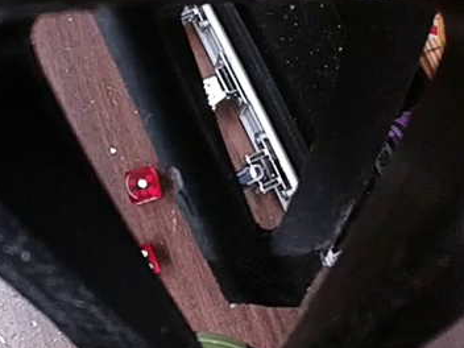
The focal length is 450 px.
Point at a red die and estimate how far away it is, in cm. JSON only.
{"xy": [143, 179], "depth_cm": 21.6}
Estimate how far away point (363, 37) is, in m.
0.067
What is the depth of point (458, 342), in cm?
23.5
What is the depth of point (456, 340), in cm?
23.5
